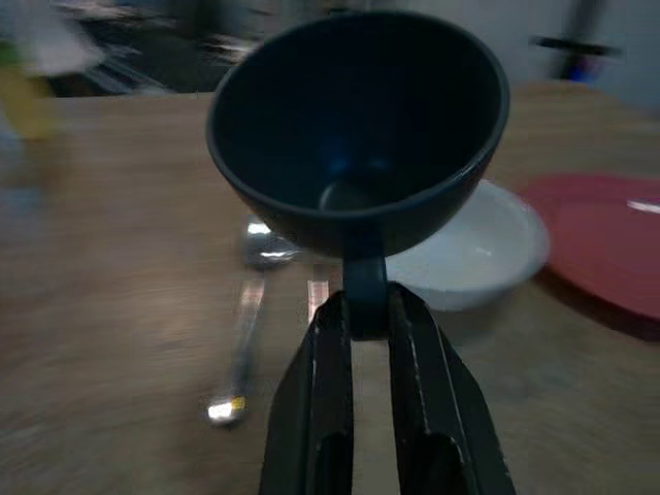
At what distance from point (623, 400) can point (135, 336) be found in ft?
0.984

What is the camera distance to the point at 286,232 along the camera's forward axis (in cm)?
11.2

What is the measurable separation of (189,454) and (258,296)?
0.114 metres

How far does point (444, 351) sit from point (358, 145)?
10.7cm

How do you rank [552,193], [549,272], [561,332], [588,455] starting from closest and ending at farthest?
[588,455] < [561,332] < [549,272] < [552,193]

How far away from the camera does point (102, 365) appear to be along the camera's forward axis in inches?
10.03

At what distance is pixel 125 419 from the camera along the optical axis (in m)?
0.229

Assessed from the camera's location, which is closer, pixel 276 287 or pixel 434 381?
pixel 434 381

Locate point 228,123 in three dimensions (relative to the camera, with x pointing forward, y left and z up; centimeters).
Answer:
(13.1, 3.3, 3.8)

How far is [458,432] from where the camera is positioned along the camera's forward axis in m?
0.066

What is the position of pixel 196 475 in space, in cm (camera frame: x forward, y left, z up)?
(20.7, 6.8, -11.4)

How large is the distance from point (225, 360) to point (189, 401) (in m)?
0.032

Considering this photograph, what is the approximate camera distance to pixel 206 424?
228mm

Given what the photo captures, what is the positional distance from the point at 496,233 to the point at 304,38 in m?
0.227

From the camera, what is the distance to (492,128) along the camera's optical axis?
0.107m

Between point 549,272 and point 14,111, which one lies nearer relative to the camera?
point 549,272

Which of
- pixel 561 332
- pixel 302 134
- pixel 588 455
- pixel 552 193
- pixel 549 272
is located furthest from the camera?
pixel 552 193

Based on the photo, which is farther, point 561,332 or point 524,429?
point 561,332

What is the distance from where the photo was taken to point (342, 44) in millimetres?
146

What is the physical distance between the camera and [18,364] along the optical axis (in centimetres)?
25.5

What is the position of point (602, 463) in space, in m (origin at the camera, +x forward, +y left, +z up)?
(0.216, -0.138, -0.112)

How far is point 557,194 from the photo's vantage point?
0.406 meters

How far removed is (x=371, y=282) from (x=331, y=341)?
2.8 centimetres
